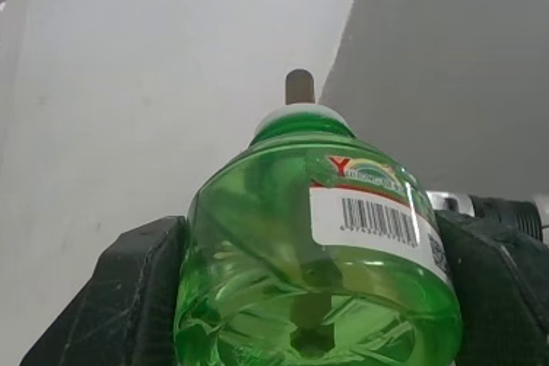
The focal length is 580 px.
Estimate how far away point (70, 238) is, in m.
0.32
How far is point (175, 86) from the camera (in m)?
0.37
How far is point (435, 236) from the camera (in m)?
0.09
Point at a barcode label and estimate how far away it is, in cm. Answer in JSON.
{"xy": [346, 216], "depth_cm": 8.0}
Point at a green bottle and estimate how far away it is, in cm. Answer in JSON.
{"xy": [317, 309], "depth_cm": 8.0}
